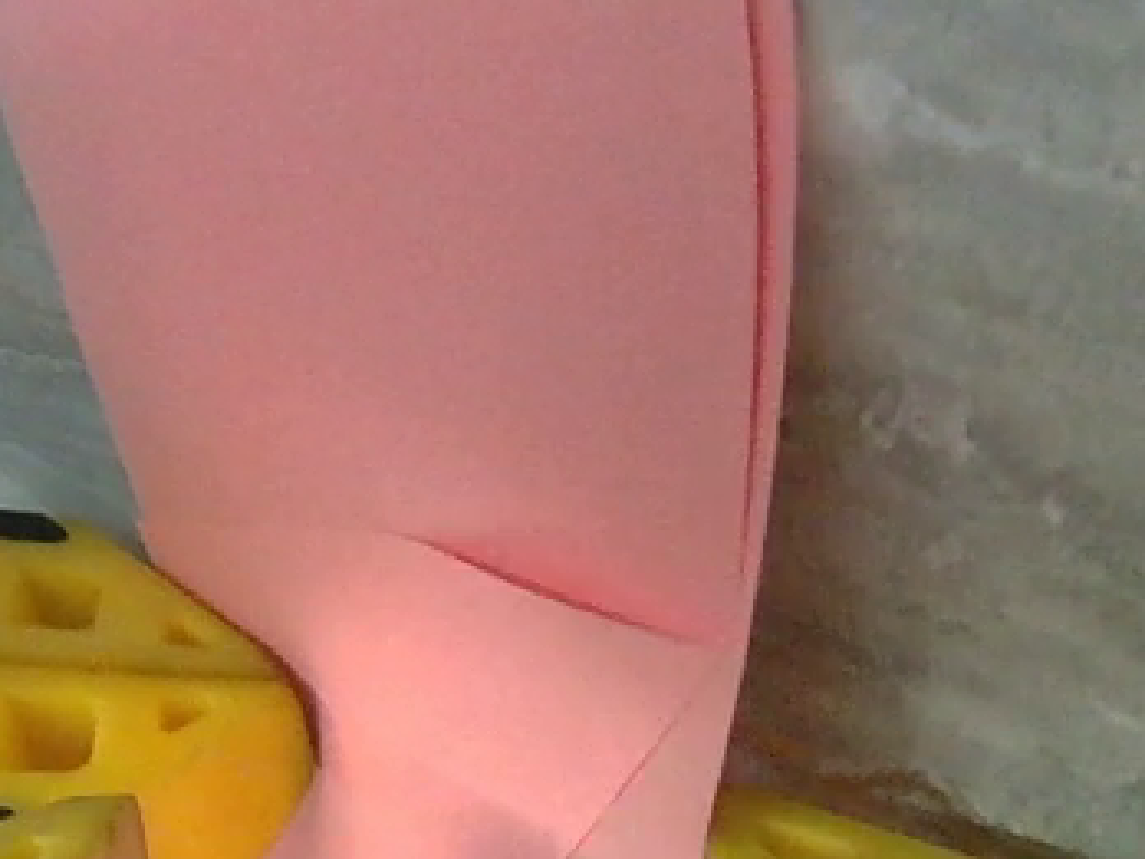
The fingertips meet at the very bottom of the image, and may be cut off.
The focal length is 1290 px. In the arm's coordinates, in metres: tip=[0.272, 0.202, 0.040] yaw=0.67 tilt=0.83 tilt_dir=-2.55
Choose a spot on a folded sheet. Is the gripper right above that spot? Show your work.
Folded sheet: at (383, 67)
Going straight down, the gripper lands at: (613, 703)
Error right in the image ≈ -0.026 m
Error up in the image ≈ 0.050 m
Image right, in the arm's axes = (cos(yaw), sin(yaw)) = (cos(0.67), sin(0.67)) = (0.784, 0.621)
Image up, in the arm's axes = (-sin(yaw), cos(yaw)) = (-0.621, 0.784)
Move = error right × image right + error up × image up = -0.026 × (0.784, 0.621) + 0.050 × (-0.621, 0.784) = (-0.051, 0.023) m
Target = tip + move = (0.272, 0.202) + (-0.051, 0.023) = (0.221, 0.225) m
Length of the move = √((-0.051)² + 0.023²) = 0.056 m
Lined up (within 0.02 m)? 0.056 ≥ 0.02, so no
